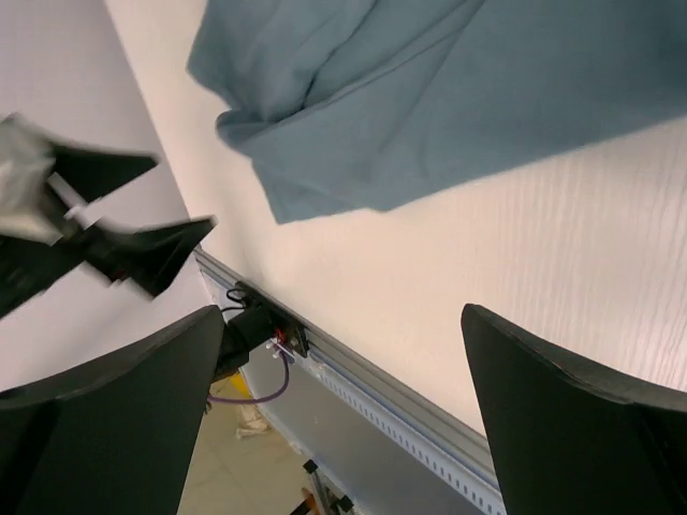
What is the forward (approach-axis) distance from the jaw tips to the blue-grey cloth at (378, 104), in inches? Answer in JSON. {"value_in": 7.6}
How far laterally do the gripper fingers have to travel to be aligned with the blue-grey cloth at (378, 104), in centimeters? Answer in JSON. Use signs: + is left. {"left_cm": -2.5}
